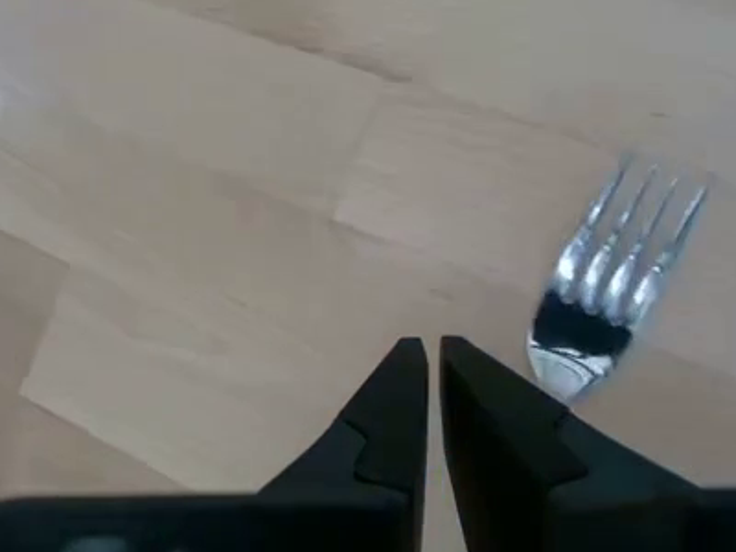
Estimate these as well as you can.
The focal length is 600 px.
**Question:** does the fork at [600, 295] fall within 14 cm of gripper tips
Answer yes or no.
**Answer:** yes

